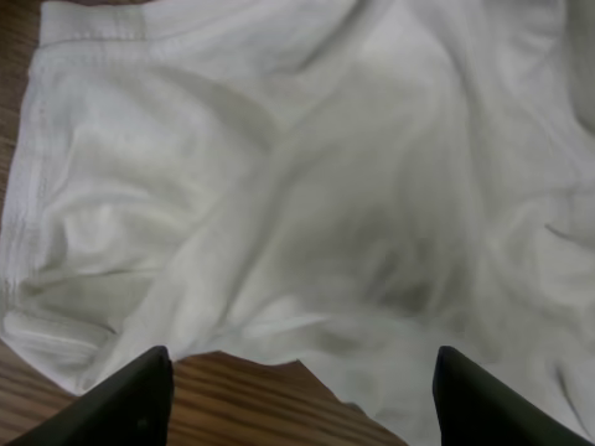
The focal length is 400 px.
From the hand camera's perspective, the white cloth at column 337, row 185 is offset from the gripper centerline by 17 millimetres up.
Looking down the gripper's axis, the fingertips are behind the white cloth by 75 millimetres.
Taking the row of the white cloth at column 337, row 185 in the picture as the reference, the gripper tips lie below it.
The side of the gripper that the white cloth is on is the right.
